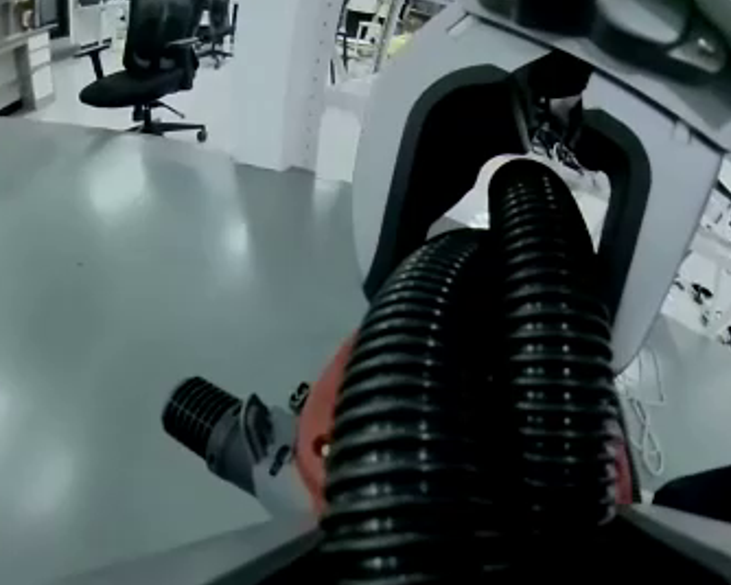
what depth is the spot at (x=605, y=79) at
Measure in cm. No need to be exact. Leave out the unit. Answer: 9
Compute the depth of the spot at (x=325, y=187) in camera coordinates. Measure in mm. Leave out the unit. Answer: 1223
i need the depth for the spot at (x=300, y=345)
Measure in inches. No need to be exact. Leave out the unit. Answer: 30
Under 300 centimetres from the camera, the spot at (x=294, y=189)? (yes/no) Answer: yes
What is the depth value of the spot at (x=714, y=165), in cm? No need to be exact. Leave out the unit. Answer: 7
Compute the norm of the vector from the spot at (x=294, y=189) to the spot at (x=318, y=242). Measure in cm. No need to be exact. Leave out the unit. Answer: 30
